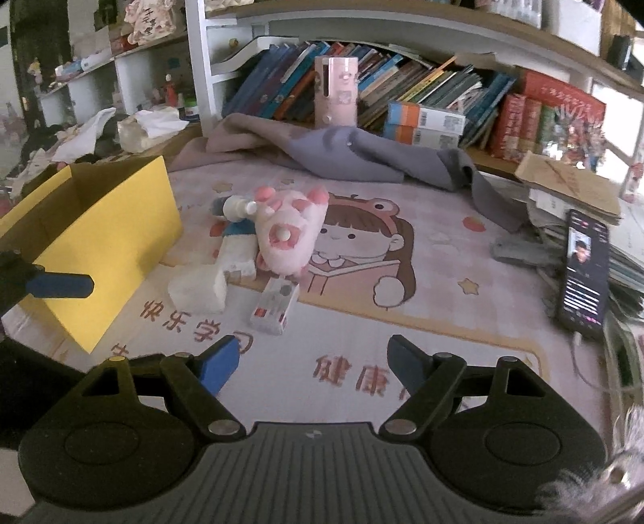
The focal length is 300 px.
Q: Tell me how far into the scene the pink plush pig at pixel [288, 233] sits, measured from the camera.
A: about 0.280 m
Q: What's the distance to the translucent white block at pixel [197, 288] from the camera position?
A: about 0.269 m
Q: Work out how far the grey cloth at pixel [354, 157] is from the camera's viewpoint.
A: about 0.472 m
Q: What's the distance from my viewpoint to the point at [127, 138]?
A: about 0.512 m
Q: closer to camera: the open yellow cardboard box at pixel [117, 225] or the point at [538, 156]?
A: the open yellow cardboard box at pixel [117, 225]
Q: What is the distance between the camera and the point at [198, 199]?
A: about 0.461 m
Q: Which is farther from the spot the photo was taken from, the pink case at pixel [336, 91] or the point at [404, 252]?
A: the pink case at pixel [336, 91]
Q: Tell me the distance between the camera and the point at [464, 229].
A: about 0.387 m
